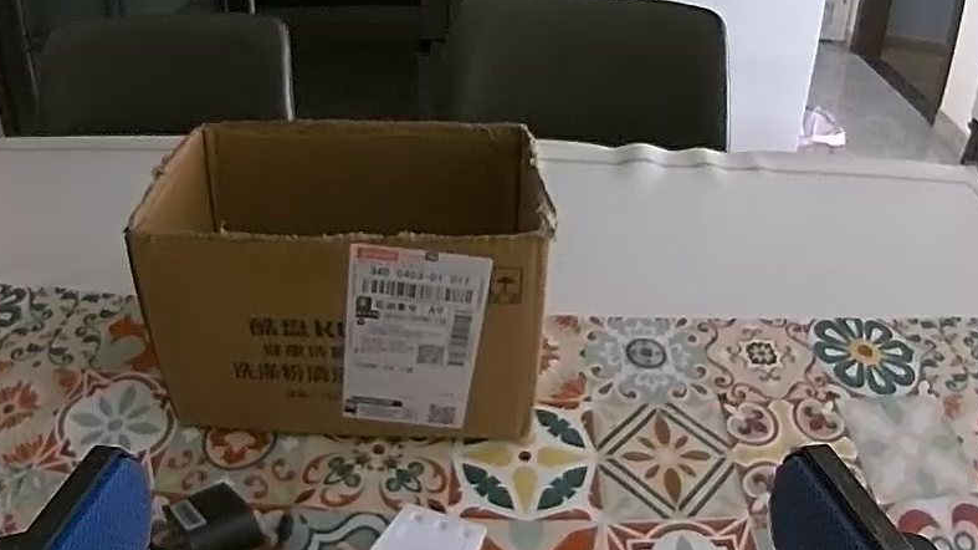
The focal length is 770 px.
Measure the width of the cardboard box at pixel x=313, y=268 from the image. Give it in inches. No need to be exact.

~9in

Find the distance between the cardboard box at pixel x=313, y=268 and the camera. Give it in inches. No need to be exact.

~16in

